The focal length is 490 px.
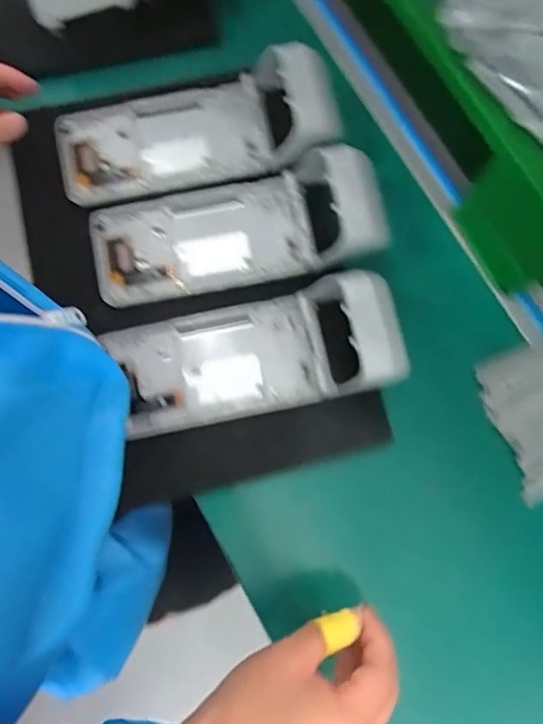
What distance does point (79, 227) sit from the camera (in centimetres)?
44.1

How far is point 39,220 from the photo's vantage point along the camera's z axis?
1.441 feet

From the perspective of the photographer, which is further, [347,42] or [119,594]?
[347,42]

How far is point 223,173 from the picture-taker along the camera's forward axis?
412 millimetres

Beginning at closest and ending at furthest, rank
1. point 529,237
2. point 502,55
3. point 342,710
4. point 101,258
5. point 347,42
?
1. point 342,710
2. point 502,55
3. point 529,237
4. point 101,258
5. point 347,42

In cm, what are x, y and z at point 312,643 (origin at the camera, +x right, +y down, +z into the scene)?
(2.3, 16.2, 28.4)

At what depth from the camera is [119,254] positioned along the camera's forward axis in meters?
0.40

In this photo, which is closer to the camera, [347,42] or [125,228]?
[125,228]

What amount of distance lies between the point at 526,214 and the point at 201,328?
250 millimetres

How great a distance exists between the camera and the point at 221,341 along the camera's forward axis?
38.5 cm

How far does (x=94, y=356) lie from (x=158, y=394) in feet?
0.29

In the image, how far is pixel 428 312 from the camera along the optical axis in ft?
1.34

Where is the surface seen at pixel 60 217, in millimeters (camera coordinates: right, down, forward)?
(-188, -129, 440)

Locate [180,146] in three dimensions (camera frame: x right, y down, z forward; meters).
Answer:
(-0.076, -0.181, 0.416)

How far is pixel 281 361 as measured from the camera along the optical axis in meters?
0.38

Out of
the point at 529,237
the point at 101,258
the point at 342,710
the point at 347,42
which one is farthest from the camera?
the point at 347,42

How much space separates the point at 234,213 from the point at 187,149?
7.1cm

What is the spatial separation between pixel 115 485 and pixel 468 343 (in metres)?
0.29

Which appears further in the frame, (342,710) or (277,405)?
(277,405)

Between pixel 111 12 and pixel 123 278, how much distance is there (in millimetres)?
227

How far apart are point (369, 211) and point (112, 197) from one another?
20.8cm

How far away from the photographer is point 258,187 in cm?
40.5

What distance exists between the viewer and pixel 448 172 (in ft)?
1.43
